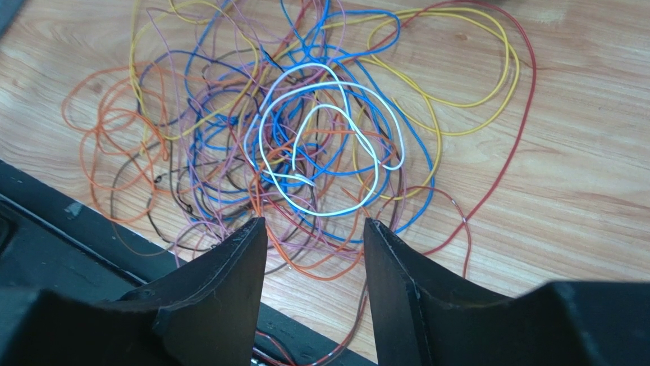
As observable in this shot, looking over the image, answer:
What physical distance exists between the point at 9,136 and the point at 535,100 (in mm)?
537

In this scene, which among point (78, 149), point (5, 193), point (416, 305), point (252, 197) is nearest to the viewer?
point (416, 305)

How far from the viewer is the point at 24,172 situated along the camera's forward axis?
0.400 metres

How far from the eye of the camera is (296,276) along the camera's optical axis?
282mm

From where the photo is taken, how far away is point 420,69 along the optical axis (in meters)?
0.301

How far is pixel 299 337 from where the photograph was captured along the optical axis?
27.4cm

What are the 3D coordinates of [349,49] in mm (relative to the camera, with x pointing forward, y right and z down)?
(323, 22, -119)

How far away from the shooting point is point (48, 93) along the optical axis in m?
0.405

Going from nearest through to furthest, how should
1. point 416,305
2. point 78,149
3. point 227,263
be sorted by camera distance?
point 416,305, point 227,263, point 78,149

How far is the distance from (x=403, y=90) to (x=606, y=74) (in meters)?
0.143

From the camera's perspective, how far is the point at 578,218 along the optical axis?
0.246 metres

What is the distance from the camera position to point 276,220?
0.296 metres

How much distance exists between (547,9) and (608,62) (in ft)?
0.201

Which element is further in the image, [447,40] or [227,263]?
[447,40]

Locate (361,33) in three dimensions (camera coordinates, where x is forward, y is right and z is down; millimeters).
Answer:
(324, 33, -133)

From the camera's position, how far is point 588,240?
0.792ft

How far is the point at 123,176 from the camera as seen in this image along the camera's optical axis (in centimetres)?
34.8

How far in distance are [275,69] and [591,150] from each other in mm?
257

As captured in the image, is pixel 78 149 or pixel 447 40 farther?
pixel 78 149

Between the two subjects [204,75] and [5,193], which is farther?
[5,193]

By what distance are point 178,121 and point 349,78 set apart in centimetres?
16.9

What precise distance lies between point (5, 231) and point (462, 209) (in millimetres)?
436

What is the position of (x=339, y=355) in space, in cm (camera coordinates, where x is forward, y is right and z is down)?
(26.1, 1.1, 12.5)
